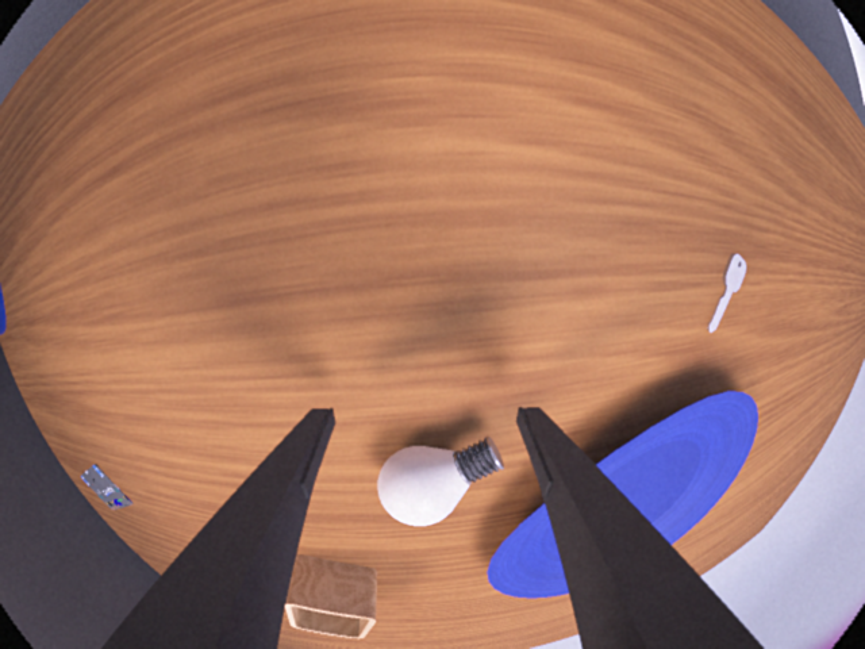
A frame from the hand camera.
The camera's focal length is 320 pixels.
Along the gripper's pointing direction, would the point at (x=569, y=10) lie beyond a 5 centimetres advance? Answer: no
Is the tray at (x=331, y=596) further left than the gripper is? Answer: yes
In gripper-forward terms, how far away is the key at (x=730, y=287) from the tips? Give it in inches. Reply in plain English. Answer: Counting only the direction the gripper points, the key at (x=730, y=287) is ahead of the jaw tips by 1.0 inches.
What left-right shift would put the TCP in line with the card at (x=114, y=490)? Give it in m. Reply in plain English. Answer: Measured sideways from the fingers, the position of the card at (x=114, y=490) is 0.305 metres left.
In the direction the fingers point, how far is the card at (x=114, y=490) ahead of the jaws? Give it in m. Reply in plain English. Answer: Measured along the approach axis, the fingertips are short of the card at (x=114, y=490) by 0.010 metres.
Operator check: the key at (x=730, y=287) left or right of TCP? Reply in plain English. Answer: The side of the gripper that the key at (x=730, y=287) is on is the right.
